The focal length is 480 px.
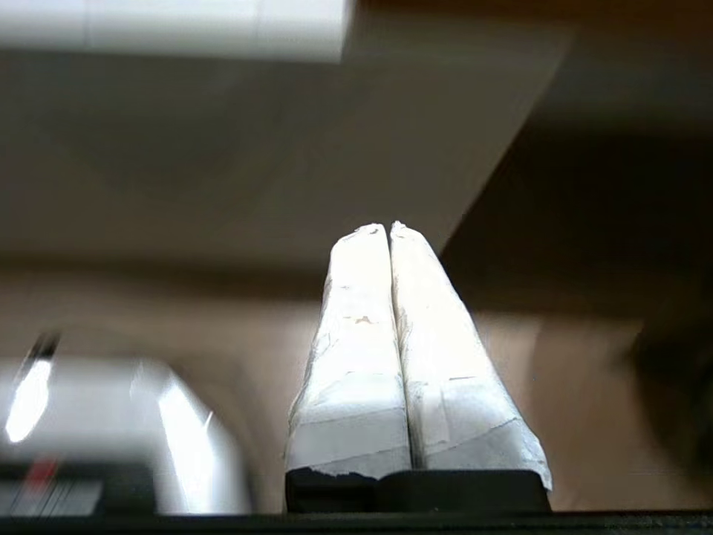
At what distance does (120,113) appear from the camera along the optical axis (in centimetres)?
46.0

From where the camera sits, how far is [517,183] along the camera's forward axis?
1001 mm

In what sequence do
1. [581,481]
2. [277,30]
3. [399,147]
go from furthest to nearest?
[581,481] → [399,147] → [277,30]

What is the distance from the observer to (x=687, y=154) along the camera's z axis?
41.61 inches

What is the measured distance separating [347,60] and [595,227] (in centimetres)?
78.4

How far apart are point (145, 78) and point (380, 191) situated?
0.960 feet

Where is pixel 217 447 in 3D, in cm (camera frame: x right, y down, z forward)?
(-17.6, 22.7, 59.2)

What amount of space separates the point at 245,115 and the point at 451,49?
20.6 centimetres

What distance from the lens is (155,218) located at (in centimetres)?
68.0

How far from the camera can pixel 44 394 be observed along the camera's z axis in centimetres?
54.5

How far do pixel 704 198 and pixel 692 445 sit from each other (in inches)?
19.98

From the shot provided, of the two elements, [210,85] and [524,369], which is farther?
[524,369]

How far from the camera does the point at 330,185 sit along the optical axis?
58.0cm

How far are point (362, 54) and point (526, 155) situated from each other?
0.752 meters

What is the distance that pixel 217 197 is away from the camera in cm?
62.0

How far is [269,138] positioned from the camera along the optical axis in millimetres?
497

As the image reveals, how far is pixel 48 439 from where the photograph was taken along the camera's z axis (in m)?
0.536

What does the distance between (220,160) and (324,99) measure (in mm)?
167

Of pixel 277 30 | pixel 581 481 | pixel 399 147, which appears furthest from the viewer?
pixel 581 481

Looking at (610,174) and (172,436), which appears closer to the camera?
(172,436)

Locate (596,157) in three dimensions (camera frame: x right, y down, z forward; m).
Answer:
(0.519, -0.237, 1.037)

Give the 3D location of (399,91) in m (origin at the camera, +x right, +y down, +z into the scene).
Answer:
(0.037, -0.154, 0.418)

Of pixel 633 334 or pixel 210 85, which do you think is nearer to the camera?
pixel 210 85
